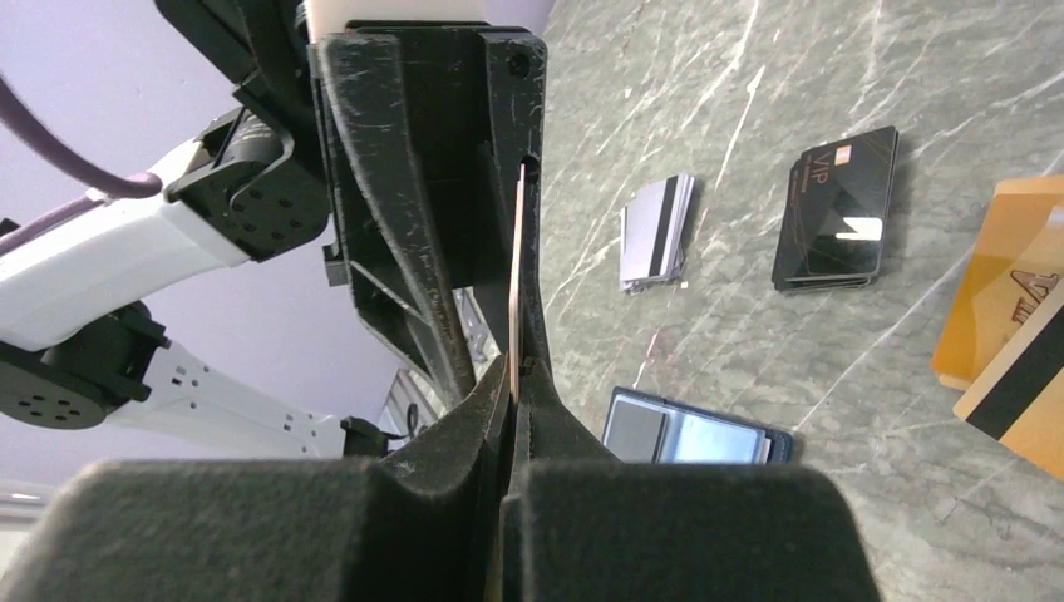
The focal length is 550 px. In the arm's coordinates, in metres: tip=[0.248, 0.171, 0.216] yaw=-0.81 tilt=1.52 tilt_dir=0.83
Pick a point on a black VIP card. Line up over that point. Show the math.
Black VIP card: pixel (829, 251)
Where the gripper would land: (902, 490)
Error right in the image ≈ 0.014 m (measured in the arm's xy plane; from this camera angle, the point appears left of the landing spot)
Error up in the image ≈ 0.126 m
Image right, in the arm's axes = (cos(yaw), sin(yaw)) = (cos(-0.81), sin(-0.81)) = (0.689, -0.724)
Image up, in the arm's axes = (-sin(yaw), cos(yaw)) = (0.724, 0.689)
Move = error right · image right + error up · image up = 0.014 · (0.689, -0.724) + 0.126 · (0.724, 0.689) = (0.101, 0.077) m
New position = tip + move = (0.248, 0.171) + (0.101, 0.077) = (0.349, 0.248) m
Length of the move = √(0.101² + 0.077²) = 0.127 m
Lined up before the move (within 0.02 m)? 0.127 ≥ 0.02, so no
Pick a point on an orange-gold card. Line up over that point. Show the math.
Orange-gold card: pixel (1014, 272)
Where the gripper would land: (902, 490)
Error right in the image ≈ 0.079 m
Error up in the image ≈ 0.071 m
Image right, in the arm's axes = (cos(yaw), sin(yaw)) = (cos(-0.81), sin(-0.81)) = (0.689, -0.724)
Image up, in the arm's axes = (-sin(yaw), cos(yaw)) = (0.724, 0.689)
Move = error right · image right + error up · image up = 0.079 · (0.689, -0.724) + 0.071 · (0.724, 0.689) = (0.106, -0.008) m
New position = tip + move = (0.248, 0.171) + (0.106, -0.008) = (0.354, 0.163) m
Length of the move = √(0.106² + (-0.008)²) = 0.106 m
Lined up before the move (within 0.02 m)? 0.106 ≥ 0.02, so no
